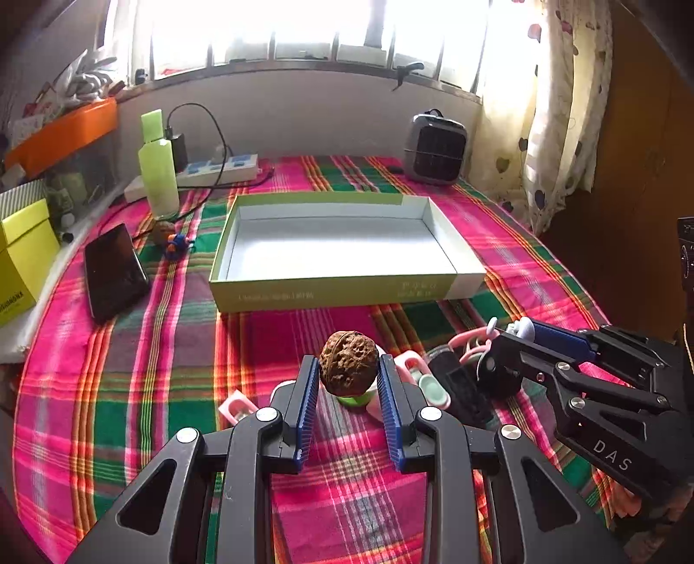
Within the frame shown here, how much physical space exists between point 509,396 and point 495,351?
6.8cm

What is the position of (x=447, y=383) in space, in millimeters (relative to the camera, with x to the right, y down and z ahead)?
(67, 59, 162)

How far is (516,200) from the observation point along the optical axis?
25.47 inches

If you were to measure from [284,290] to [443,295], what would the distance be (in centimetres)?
14.3

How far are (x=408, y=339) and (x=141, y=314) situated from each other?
23.7 cm

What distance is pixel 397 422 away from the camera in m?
0.073

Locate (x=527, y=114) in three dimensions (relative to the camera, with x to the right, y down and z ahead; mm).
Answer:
(491, -489, 476)

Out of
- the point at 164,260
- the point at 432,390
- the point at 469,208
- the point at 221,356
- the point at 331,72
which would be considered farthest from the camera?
the point at 331,72

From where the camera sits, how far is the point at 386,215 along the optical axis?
0.329 metres

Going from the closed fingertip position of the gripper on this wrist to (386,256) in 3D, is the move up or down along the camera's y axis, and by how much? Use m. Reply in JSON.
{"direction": "up", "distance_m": 0.075}

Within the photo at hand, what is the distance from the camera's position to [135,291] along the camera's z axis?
0.197 metres

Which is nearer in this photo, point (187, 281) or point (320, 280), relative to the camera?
point (320, 280)

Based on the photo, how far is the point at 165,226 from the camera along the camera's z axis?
0.805 ft

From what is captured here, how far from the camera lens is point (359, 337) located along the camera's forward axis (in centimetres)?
11.7

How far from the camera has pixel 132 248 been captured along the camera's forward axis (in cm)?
23.3

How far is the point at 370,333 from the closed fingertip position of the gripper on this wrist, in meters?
0.080

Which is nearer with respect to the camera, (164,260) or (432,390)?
(432,390)

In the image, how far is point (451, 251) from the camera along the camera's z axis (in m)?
0.280

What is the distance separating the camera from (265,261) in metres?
0.252

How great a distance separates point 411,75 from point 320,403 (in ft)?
2.340

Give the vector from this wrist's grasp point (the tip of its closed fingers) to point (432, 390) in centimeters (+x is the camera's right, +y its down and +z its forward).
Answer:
(5.4, 2.6, 2.5)

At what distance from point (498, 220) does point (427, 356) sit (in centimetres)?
35.3

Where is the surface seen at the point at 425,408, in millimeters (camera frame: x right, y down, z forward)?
(25, 36, 77)

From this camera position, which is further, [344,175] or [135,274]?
[344,175]

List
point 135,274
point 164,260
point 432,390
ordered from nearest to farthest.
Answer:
point 432,390, point 135,274, point 164,260

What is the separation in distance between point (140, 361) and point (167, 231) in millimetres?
155

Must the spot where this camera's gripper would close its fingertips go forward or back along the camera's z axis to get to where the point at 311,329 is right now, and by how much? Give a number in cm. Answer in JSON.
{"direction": "forward", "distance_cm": 7.5}
